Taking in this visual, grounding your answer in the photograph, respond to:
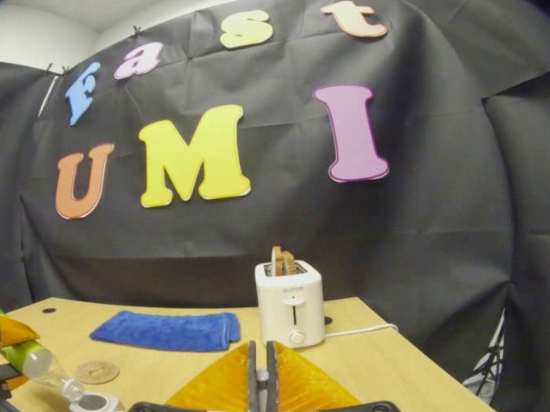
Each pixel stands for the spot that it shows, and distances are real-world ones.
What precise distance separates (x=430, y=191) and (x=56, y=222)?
1.211 m

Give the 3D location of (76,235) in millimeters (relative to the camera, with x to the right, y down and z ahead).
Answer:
(-687, 97, 707)

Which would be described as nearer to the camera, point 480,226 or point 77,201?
point 480,226

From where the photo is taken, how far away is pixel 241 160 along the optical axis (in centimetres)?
67.9

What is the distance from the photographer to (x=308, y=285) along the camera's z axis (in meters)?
0.415

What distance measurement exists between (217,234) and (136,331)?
1.151 feet

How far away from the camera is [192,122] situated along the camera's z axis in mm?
724

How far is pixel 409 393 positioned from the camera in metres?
0.223

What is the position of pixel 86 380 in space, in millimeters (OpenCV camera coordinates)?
(-318, 325, 250)

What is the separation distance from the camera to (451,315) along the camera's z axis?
1.625 feet

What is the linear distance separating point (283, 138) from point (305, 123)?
0.073 m

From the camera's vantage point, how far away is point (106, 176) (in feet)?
2.410

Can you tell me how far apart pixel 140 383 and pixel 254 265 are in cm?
42.6

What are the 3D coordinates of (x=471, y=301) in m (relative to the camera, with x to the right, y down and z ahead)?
(0.501, 0.254, 0.475)

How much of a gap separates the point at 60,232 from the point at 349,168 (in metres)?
0.992

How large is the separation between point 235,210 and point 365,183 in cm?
33.5

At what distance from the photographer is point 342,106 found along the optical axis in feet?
2.030

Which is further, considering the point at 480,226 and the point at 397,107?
the point at 397,107

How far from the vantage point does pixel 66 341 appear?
0.379 m

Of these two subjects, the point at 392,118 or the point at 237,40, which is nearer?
the point at 392,118

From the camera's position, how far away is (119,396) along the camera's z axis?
0.235 m
